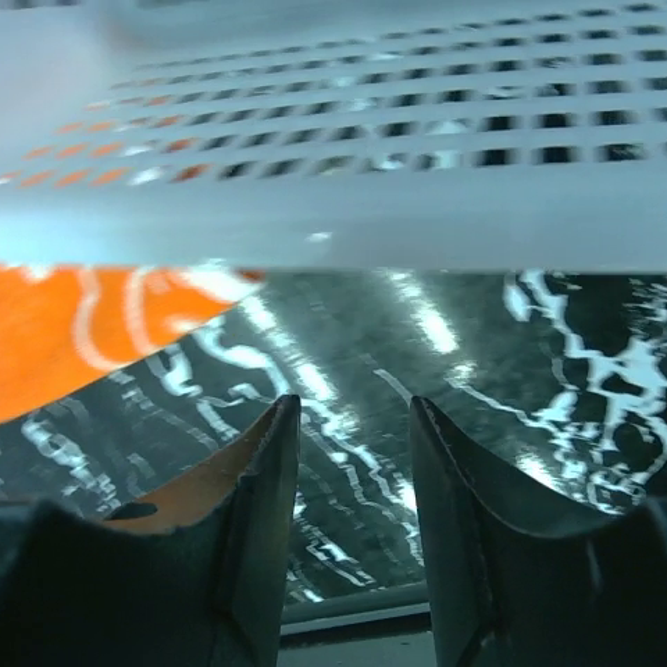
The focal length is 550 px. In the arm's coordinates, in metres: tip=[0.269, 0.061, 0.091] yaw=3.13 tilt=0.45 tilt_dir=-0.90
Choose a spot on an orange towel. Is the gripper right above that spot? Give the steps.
Orange towel: pixel (7, 339)
Spot straight below the gripper: (414, 287)
Error right in the picture ≈ -0.213 m
Error up in the picture ≈ -0.050 m
Picture right, in the arm's axes = (cos(yaw), sin(yaw)) = (cos(3.13), sin(3.13)) = (-1.000, 0.012)
Picture up, in the arm's axes = (-sin(yaw), cos(yaw)) = (-0.012, -1.000)
Move = error right × picture right + error up × picture up = -0.213 × (-1.000, 0.012) + (-0.050) × (-0.012, -1.000) = (0.214, 0.047) m
New position = tip + move = (0.269, 0.061) + (0.214, 0.047) = (0.483, 0.108) m
Length of the move = √(0.214² + 0.047²) = 0.219 m
Lined up (within 0.02 m)? 0.219 ≥ 0.02, so no
